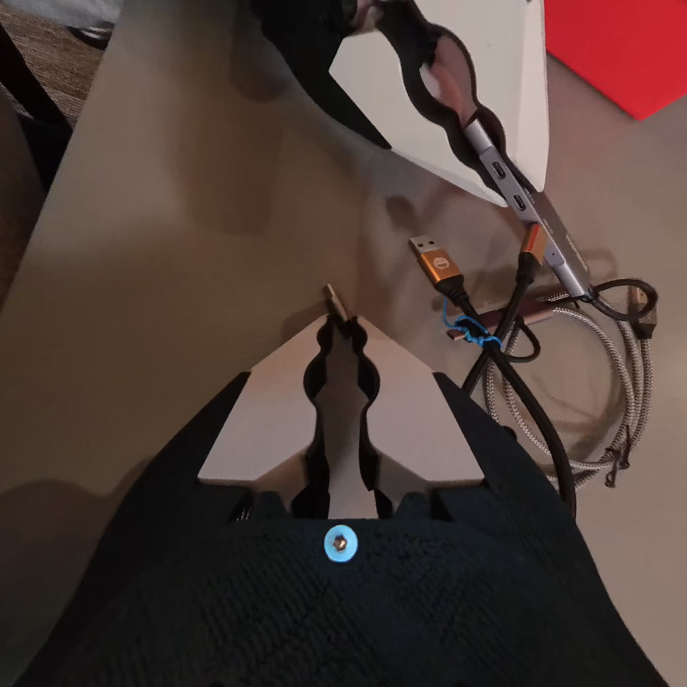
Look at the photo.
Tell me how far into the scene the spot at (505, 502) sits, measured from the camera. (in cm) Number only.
6.0
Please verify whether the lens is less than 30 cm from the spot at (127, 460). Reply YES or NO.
YES
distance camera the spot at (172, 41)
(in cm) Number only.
15.0
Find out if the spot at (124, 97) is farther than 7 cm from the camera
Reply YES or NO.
YES
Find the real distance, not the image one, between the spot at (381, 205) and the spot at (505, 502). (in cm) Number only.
15.4
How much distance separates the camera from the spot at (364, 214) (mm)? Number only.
163
